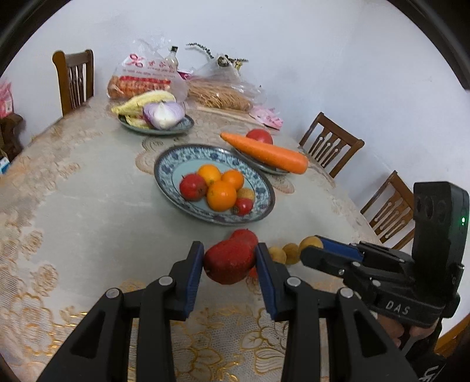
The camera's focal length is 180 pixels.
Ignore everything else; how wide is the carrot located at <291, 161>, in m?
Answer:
Roughly 0.036 m.
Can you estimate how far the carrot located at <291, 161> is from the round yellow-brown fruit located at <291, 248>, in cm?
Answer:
Roughly 20.0 cm.
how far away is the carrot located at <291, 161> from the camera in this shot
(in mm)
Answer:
Roughly 330 mm.
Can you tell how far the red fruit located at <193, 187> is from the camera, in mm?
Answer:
Roughly 197 mm.
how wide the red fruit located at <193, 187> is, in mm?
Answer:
Roughly 32 mm.
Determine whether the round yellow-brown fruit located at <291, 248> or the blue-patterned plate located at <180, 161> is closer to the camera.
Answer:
The round yellow-brown fruit.
